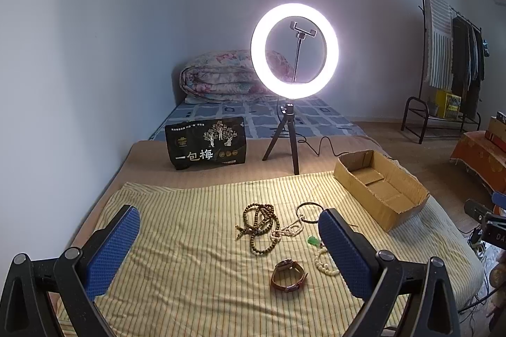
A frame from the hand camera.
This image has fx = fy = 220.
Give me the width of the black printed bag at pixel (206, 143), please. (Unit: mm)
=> roughly 128 millimeters
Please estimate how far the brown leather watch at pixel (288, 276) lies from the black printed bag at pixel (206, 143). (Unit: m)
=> roughly 0.430 meters
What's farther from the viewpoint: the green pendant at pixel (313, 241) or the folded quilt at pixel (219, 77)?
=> the folded quilt
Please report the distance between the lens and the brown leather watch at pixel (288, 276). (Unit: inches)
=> roughly 12.6 inches
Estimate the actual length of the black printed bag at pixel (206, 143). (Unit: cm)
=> roughly 23.8 centimeters
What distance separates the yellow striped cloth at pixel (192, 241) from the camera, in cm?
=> roughly 40.5 centimeters
